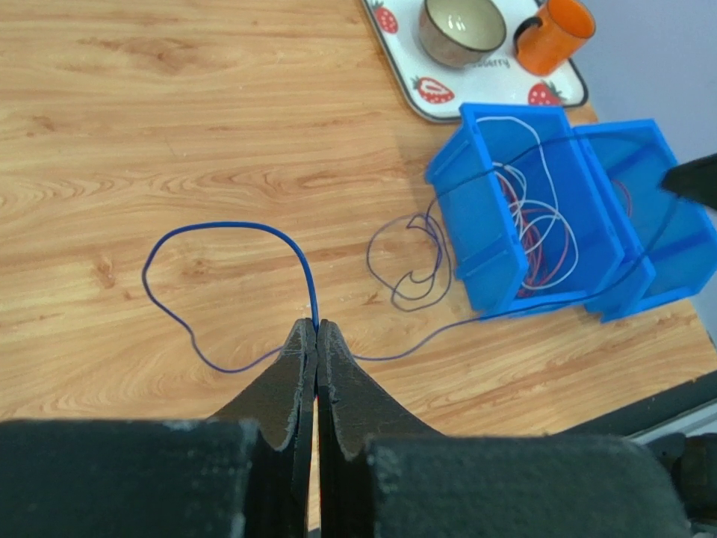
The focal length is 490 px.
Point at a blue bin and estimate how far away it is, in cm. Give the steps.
Pixel: (629, 158)
Edges: (645, 120), (658, 305)
Apparent size = sqrt((658 - 645)^2 + (305 - 120)^2) = 185 px
Real size: about 24.6 cm
Distance from the camera = focal length * real size / apparent size = 490 * 24.6 / 185 = 65.2 cm
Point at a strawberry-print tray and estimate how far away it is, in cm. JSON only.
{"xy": [494, 81], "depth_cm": 74.5}
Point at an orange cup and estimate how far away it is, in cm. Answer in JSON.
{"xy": [553, 32], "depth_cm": 71.0}
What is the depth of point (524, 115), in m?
0.581
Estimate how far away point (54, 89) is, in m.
0.527
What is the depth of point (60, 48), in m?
0.547
